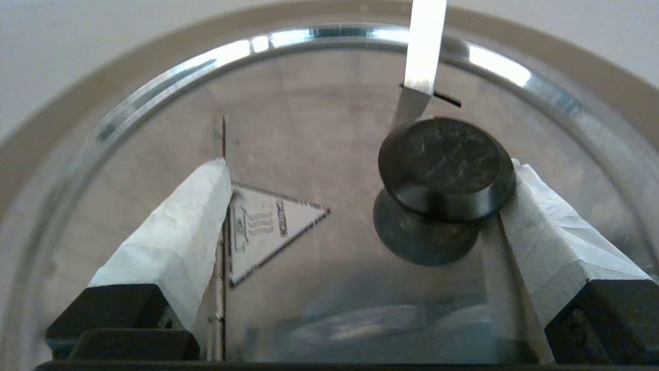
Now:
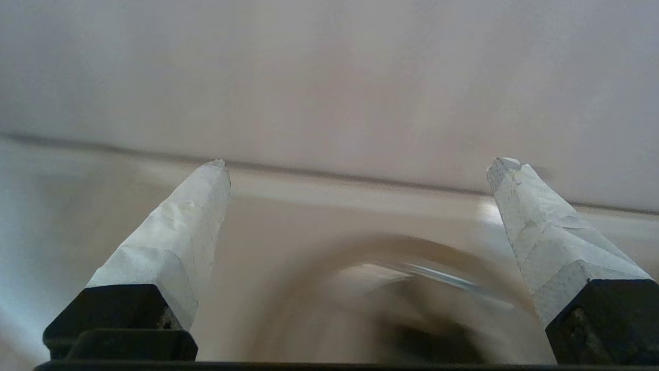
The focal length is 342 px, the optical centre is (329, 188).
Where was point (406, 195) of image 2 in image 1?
out of view
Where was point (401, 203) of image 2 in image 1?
out of view
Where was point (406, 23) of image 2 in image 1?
out of view
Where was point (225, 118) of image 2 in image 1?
out of view
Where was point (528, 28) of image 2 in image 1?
out of view
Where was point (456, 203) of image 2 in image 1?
out of view
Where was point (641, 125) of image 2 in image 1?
out of view
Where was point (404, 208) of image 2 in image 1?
out of view
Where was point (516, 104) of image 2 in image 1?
out of view
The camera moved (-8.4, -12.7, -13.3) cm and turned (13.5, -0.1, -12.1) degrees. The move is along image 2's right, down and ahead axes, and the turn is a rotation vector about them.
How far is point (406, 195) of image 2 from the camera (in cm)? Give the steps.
Match in image 1: out of view, so can't triangulate
Depth ≈ 40.0 cm
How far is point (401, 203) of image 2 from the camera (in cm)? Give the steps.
Match in image 1: out of view, so can't triangulate
Depth ≈ 40.2 cm
